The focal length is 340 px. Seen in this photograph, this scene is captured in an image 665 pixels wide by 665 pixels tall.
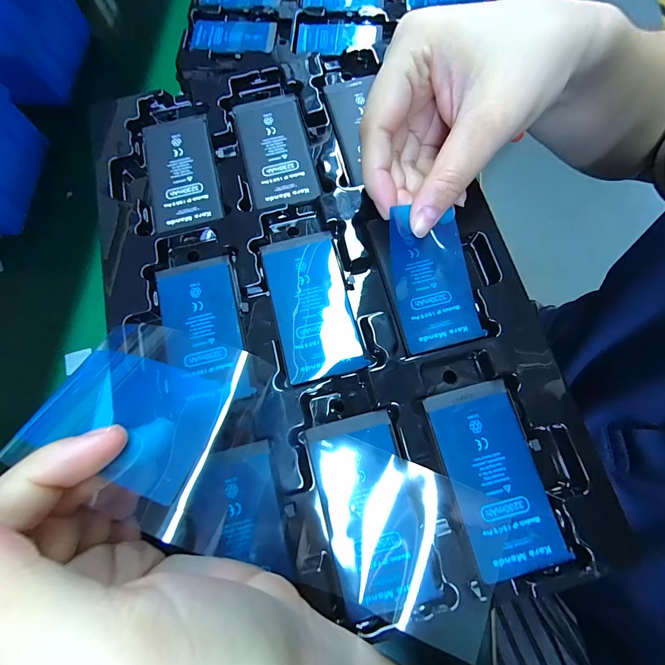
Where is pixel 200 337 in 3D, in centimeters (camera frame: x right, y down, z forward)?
(-7.4, 0.3, 18.7)

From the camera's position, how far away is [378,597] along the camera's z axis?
15.1cm

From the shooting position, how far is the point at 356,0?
0.351m

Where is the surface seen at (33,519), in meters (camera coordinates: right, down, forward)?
(-0.084, 0.052, 0.094)

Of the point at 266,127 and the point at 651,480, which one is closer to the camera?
the point at 651,480

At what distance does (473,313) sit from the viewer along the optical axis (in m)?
0.186

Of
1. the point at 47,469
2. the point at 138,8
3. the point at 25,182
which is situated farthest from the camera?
the point at 138,8

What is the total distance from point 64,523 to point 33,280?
0.462 metres

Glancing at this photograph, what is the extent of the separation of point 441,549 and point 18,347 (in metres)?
0.509

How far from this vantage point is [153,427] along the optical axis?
0.132 metres

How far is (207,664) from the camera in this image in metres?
0.077

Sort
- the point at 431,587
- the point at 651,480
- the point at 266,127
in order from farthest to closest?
the point at 266,127 → the point at 651,480 → the point at 431,587

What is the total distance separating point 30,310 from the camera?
428 mm

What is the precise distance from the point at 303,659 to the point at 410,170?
0.213m

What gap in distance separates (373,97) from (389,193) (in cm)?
4.2

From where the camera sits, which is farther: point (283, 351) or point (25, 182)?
point (25, 182)

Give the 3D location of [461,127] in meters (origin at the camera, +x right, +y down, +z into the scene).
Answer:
(0.059, -0.094, 0.154)

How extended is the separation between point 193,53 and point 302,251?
28.8 cm

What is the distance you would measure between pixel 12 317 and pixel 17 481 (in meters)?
0.447

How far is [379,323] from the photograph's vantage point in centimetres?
18.1

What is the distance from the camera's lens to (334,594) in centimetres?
14.9

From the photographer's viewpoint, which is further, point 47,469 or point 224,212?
point 224,212

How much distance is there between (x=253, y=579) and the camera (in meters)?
0.124
